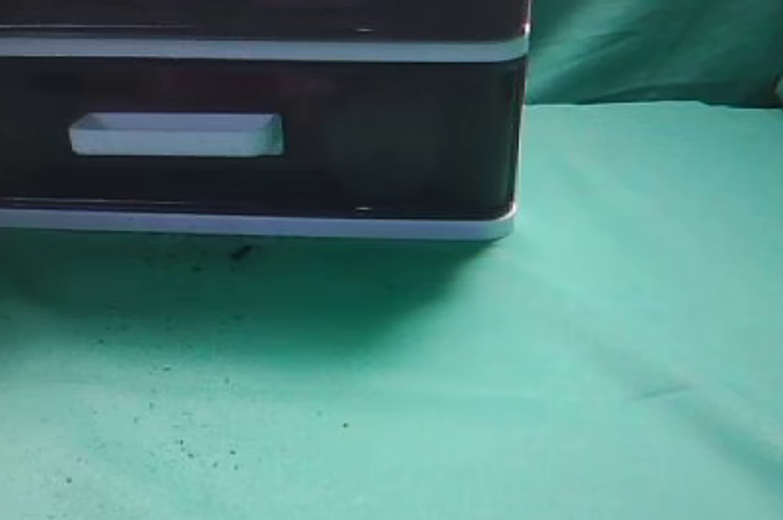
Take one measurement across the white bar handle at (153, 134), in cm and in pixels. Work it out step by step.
True size ≈ 9.8 cm
Edge pixels: (68, 134), (282, 134)
Apparent size = 282 − 68 = 214 px
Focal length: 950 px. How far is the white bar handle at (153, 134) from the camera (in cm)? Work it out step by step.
Depth = focal length × true size ÷ apparent size = 950 × 9.8 ÷ 214 = 43.5 cm
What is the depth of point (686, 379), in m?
0.372
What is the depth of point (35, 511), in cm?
32.1
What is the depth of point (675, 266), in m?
0.452
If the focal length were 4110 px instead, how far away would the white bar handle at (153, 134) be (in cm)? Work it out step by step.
Depth = focal length × true size ÷ apparent size = 4110 × 9.8 ÷ 214 = 188.2 cm
